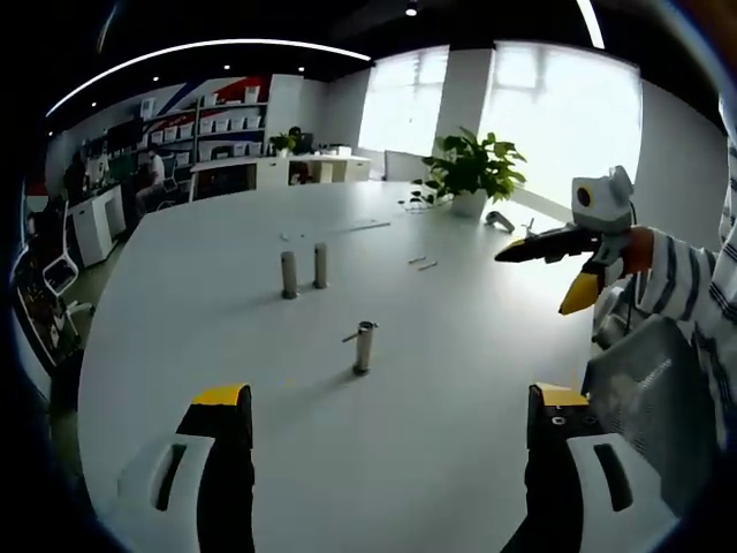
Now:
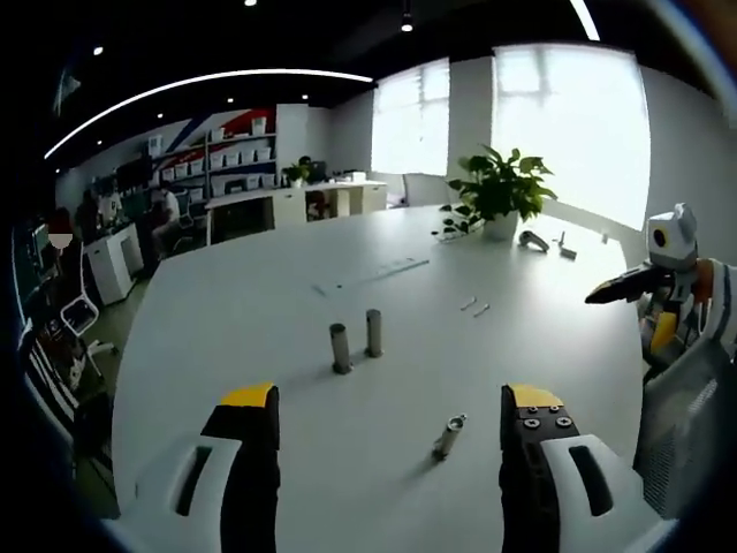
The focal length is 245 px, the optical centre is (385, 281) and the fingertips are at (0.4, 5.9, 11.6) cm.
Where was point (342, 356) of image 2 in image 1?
[290, 284]
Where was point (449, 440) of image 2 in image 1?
[364, 349]
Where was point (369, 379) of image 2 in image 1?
[311, 304]
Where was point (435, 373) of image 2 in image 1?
[371, 306]
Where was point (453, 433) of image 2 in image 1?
[365, 338]
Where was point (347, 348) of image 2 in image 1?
[295, 276]
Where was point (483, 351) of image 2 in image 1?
[421, 296]
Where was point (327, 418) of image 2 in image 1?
[268, 331]
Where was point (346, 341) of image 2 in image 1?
[294, 269]
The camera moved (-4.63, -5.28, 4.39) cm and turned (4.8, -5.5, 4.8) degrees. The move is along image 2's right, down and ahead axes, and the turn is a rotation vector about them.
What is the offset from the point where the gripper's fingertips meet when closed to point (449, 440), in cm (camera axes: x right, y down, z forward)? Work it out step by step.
Same point in image 1: (364, 349)
Lens distortion: too large to triangulate
Depth ≈ 16.8 cm
Right of the camera ≈ 5.4 cm
Down from the camera ≈ 13.3 cm
From the fingertips = (right, down, depth) − fingertips = (5.4, 13.3, 16.8) − (0.4, 5.9, 11.6) = (5.0, 7.4, 5.2) cm
Would the fingertips close on that exact spot? no
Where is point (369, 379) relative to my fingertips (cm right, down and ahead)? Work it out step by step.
Same point in image 1: (311, 304)
Lens distortion: too large to triangulate
Depth ≈ 28.2 cm
Right of the camera ≈ -2.0 cm
Down from the camera ≈ 12.0 cm
From the fingertips = (right, down, depth) − fingertips = (-2.0, 12.0, 28.2) − (0.4, 5.9, 11.6) = (-2.4, 6.1, 16.6) cm
Would the fingertips close on that exact spot? no
